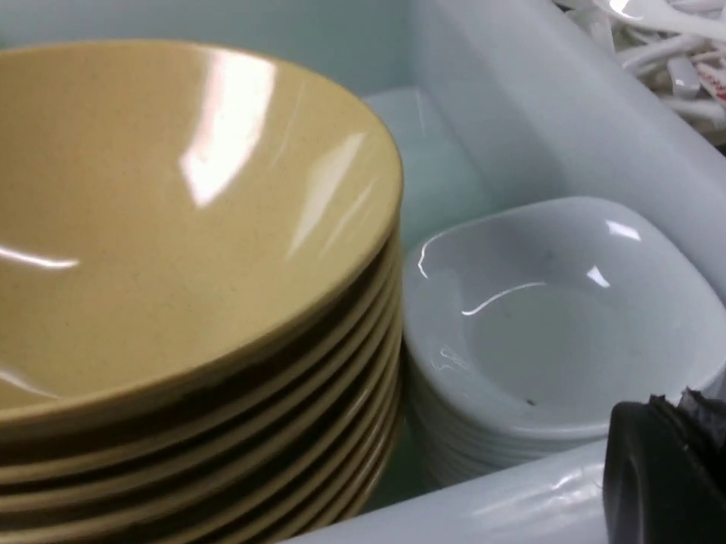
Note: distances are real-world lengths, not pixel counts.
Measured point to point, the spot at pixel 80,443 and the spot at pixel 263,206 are 15.4 centimetres apart.
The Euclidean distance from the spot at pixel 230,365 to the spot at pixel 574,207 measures 20.7 centimetres.
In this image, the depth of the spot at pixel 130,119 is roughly 32.3 centimetres.
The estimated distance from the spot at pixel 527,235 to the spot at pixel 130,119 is 19.2 centimetres.
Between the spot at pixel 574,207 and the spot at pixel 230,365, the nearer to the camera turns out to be the spot at pixel 230,365.
